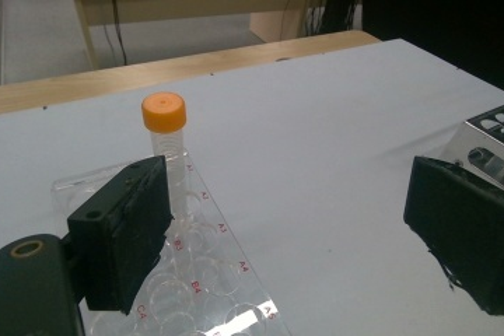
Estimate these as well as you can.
Operator: Determine whether the orange cap is narrower than 0.32 inches.
Robot: No
